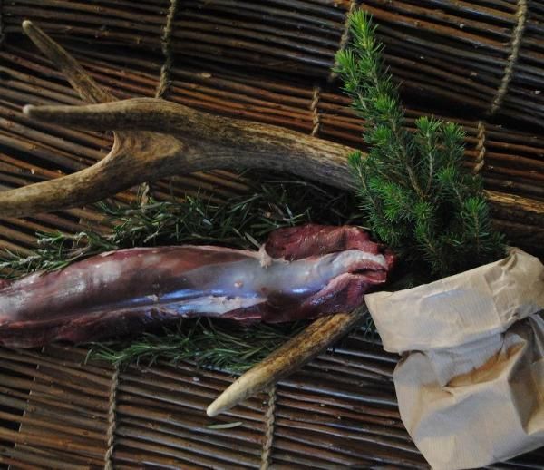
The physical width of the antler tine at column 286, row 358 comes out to 1.9 cm.
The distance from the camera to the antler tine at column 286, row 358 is 65.7 cm.
